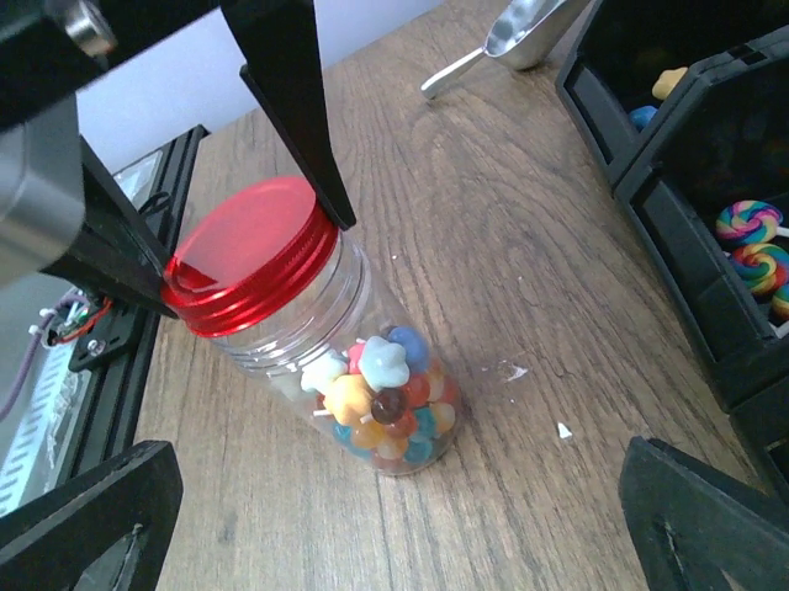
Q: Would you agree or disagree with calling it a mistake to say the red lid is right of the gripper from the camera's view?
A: agree
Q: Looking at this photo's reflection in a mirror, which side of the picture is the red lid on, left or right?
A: right
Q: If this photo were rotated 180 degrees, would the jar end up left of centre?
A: no
